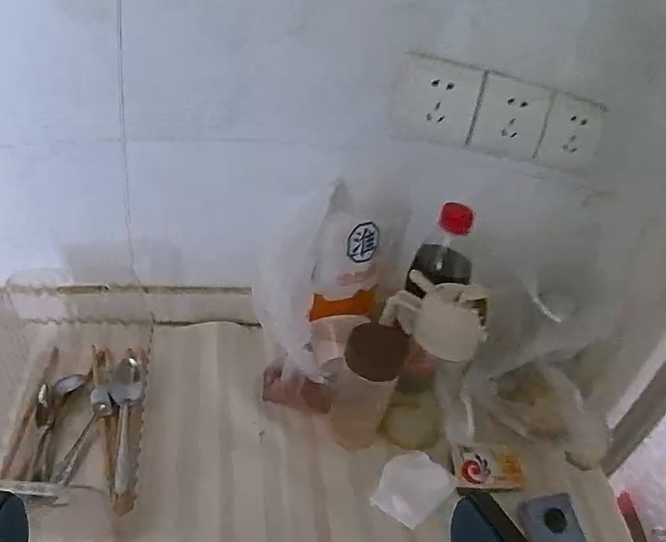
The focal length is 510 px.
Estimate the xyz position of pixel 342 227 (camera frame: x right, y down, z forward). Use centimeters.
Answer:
(1.0, -4.1, 49.0)

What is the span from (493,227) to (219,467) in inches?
16.05

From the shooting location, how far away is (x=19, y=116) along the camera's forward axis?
0.410 meters

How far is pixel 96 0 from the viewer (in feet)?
1.210

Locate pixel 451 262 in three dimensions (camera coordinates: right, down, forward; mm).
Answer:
(113, -10, 484)

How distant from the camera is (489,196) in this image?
0.567m

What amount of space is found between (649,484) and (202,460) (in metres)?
0.575

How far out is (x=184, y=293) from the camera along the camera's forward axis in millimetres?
565

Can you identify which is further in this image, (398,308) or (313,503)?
(398,308)

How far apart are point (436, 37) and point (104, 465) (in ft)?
1.666

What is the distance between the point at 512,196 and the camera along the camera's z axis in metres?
0.570

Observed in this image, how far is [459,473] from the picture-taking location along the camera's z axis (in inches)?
18.63

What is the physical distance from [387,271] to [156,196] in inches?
10.50

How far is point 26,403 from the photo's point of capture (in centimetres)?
44.2

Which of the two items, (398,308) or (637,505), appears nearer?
(398,308)

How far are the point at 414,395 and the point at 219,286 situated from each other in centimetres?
25.0

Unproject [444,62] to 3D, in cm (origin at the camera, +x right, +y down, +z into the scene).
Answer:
(11.4, -20.5, 46.7)

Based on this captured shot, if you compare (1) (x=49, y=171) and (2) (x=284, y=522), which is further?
(1) (x=49, y=171)

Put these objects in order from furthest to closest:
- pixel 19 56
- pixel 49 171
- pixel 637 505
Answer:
pixel 637 505 > pixel 49 171 > pixel 19 56

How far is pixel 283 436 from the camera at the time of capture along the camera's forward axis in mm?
479

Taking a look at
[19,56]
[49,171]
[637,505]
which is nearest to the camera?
[19,56]

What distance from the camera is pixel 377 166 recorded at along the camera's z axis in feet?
1.719

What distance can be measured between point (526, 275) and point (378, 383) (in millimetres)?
205
